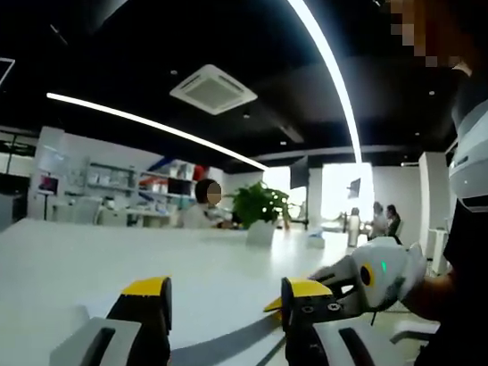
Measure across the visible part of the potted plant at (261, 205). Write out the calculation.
Physical size ≈ 26.4 cm
Edges: (252, 184), (273, 232)
Size in pixels = √((273 − 252)² + (232 − 184)²) = 52 px
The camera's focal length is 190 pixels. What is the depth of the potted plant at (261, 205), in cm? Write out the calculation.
Distance = focal length × physical size / size in pixels = 190 × 26.4 / 52 = 96.5 cm
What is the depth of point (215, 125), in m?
4.033
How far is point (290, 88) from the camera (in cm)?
242.5
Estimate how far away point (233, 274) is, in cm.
45.4
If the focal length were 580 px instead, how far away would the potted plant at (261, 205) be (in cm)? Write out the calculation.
Distance = focal length × physical size / size in pixels = 580 × 26.4 / 52 = 294.5 cm
